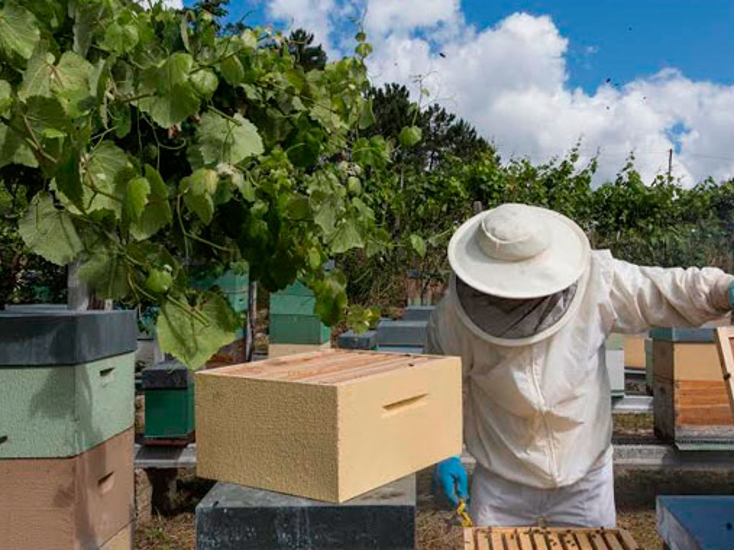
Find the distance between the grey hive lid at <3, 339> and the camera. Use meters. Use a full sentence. Seen from the camera, the grey hive lid at <3, 339> lies at a depth of 2.25 m.
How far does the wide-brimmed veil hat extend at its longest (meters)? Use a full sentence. The overall length of the wide-brimmed veil hat works out to 0.41 m.
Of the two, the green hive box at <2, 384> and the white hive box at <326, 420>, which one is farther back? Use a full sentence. In terms of distance to the camera, between the green hive box at <2, 384> and the white hive box at <326, 420> the larger belongs to the green hive box.
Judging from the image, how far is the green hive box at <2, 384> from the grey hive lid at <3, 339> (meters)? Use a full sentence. The estimated distance from the grey hive lid at <3, 339> to the green hive box at <2, 384> is 0.11 m.
